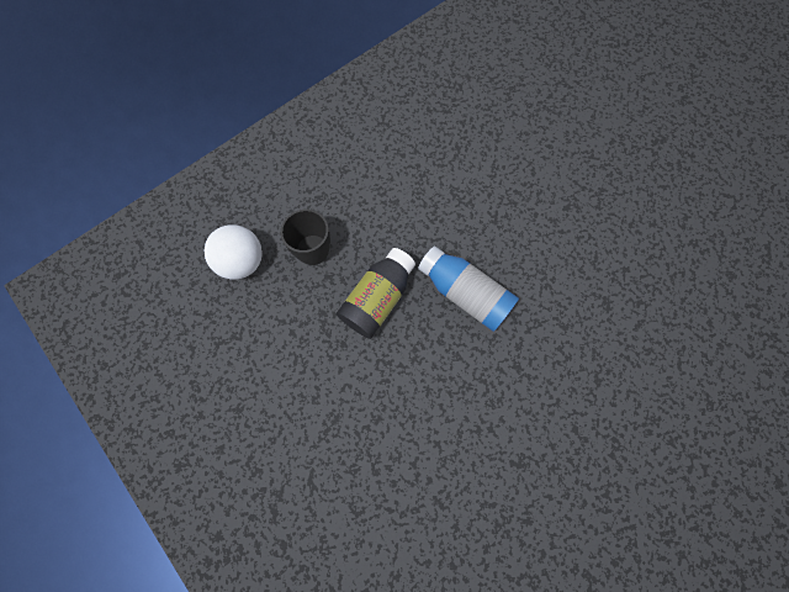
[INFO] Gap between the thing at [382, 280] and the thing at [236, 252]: 9.9 cm
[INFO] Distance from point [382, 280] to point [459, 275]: 7.6 cm
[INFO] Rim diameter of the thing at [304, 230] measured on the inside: 4.4 cm
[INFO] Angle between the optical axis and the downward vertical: 18 deg
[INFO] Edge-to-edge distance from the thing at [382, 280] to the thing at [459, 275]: 0.4 cm
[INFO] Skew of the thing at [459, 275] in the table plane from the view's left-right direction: 39 deg
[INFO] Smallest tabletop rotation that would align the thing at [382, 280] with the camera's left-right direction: 56 deg
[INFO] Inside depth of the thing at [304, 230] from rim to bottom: 4.6 cm
